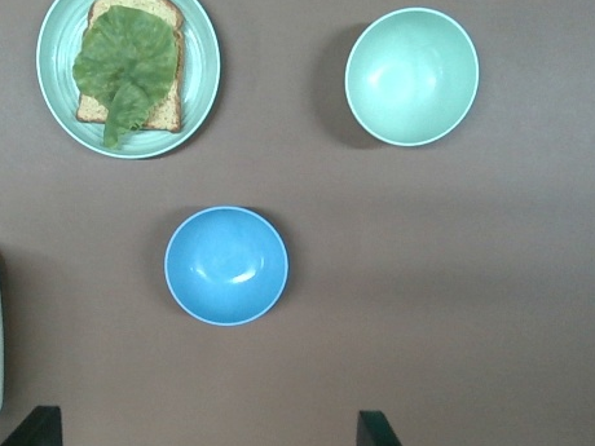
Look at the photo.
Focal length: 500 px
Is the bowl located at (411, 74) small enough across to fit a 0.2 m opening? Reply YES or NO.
YES.
